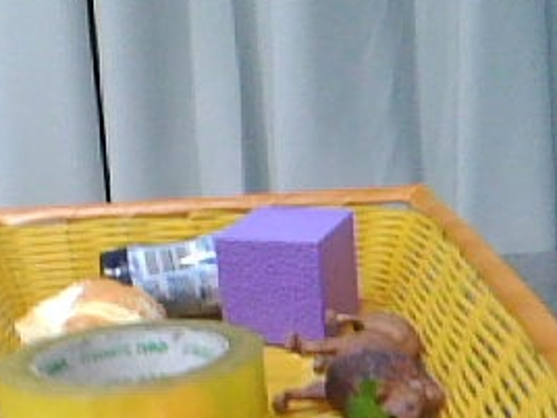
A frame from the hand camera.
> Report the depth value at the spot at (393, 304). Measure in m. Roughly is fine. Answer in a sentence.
The z-distance from the camera to the spot at (393, 304) is 0.60 m.
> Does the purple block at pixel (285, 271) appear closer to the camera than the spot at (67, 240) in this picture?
yes
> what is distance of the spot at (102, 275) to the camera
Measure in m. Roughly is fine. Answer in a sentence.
The camera sees the spot at (102, 275) at a depth of 0.59 m.
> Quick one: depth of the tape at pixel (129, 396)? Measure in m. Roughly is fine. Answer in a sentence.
From where the picture was taken, the tape at pixel (129, 396) is about 0.36 m away.
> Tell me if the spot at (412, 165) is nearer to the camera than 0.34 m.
no
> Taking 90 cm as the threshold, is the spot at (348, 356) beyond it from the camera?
no
